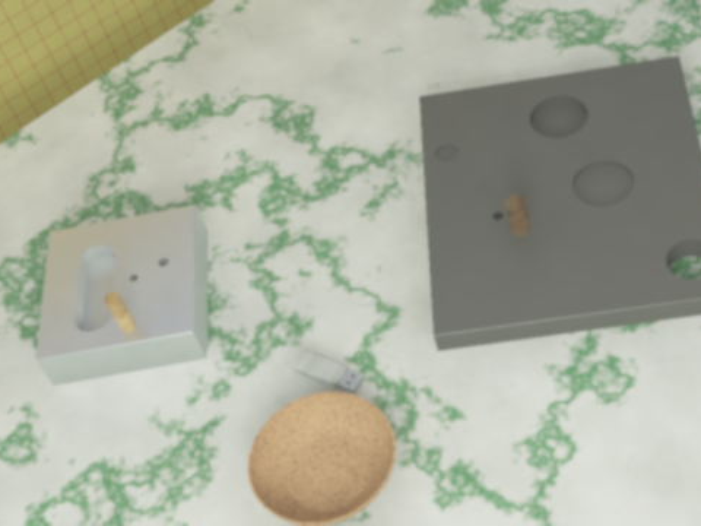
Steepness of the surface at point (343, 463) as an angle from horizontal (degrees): 0°
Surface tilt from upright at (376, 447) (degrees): 50°
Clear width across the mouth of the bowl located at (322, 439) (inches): 3.3 inches
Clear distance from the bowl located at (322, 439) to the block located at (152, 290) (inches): 3.1 inches
